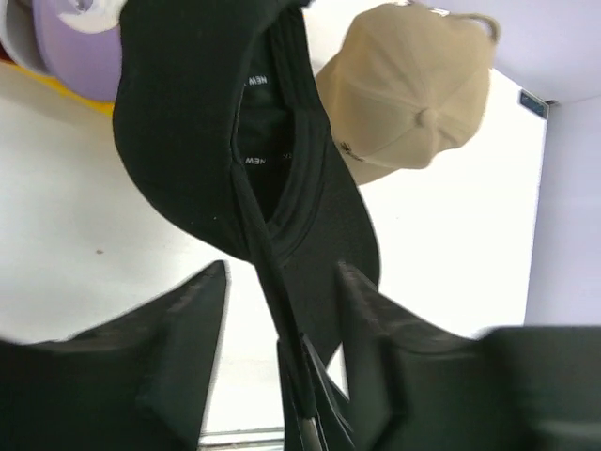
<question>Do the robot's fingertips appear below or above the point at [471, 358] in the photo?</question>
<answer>The robot's fingertips appear above the point at [471, 358] in the photo.</answer>
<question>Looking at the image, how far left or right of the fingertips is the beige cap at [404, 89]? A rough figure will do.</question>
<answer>0.11 metres right, roughly.</answer>
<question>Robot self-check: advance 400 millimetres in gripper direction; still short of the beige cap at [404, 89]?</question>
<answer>no</answer>
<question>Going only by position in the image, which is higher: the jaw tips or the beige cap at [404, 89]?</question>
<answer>In the image, the beige cap at [404, 89] appears higher than the jaw tips.</answer>
